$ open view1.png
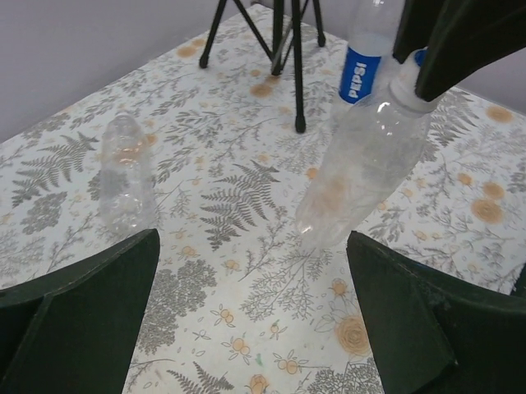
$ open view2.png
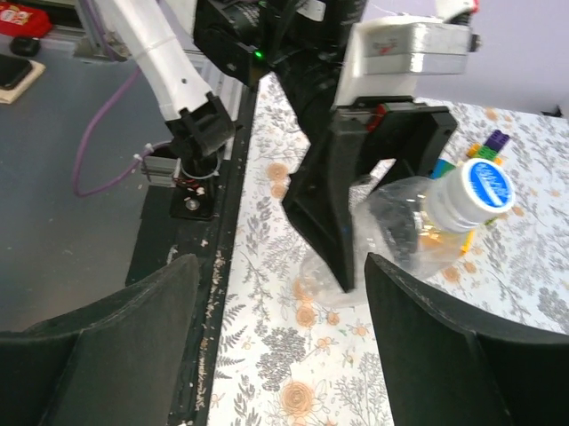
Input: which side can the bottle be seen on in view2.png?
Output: Right
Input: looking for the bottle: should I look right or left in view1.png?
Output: Left
